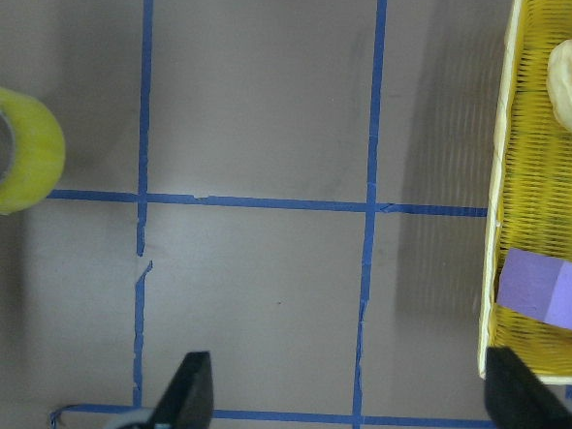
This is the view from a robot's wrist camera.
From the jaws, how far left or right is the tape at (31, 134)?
Left: 24.4cm
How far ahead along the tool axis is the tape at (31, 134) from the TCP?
~21.6cm
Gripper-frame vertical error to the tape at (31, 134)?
Up: 8.8cm
